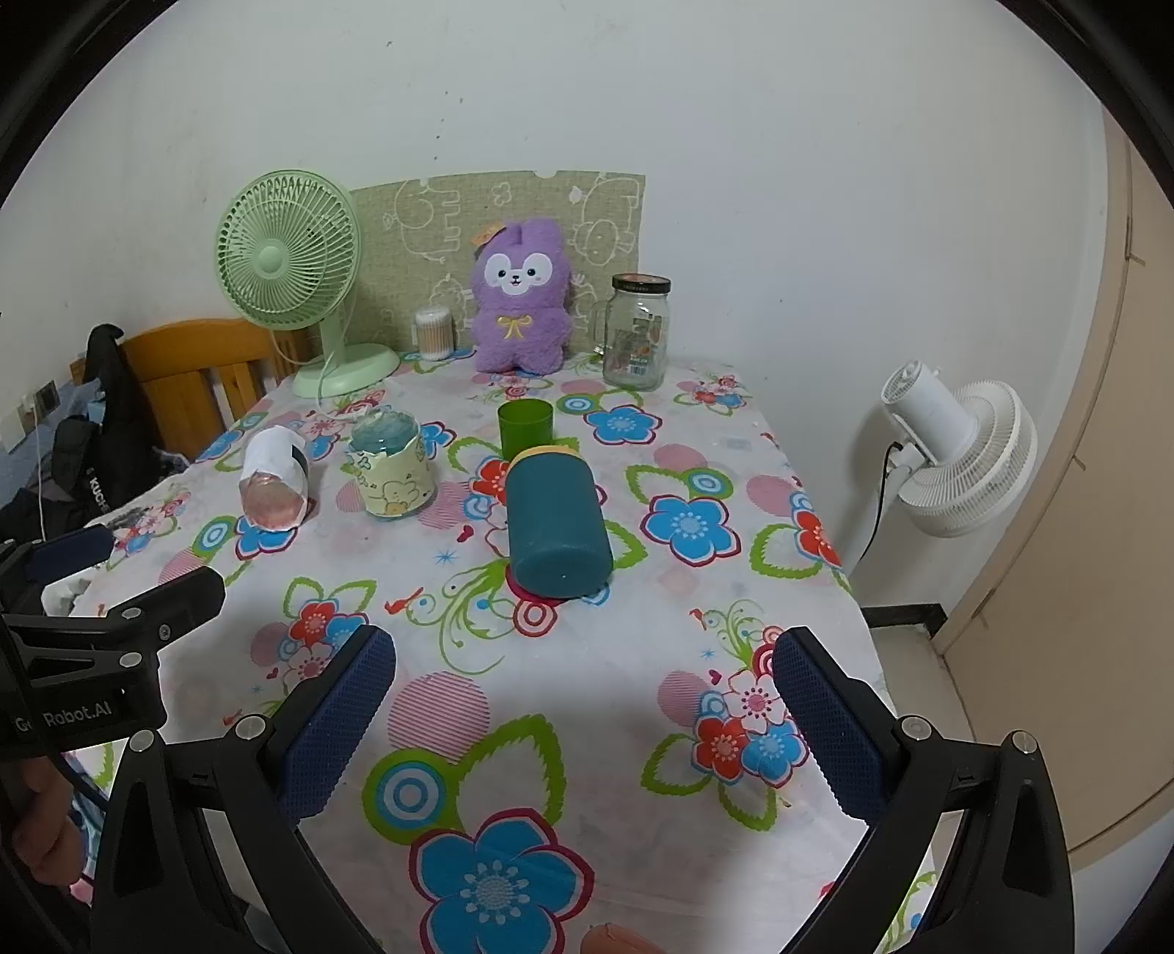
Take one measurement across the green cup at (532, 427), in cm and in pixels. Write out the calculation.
True size: about 4.8 cm
Endpoints: (499, 431), (552, 425)
Size in the image = sqrt((552 - 499)^2 + (431 - 425)^2) = 53 px
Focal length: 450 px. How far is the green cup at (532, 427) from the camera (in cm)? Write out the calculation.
Distance = focal length * true size / size in the image = 450 * 4.8 / 53 = 40.8 cm
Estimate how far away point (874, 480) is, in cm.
78.4
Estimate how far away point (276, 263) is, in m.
0.385
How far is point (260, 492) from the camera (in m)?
0.304
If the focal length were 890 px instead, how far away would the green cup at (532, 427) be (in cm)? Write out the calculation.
Distance = focal length * true size / size in the image = 890 * 4.8 / 53 = 80.6 cm
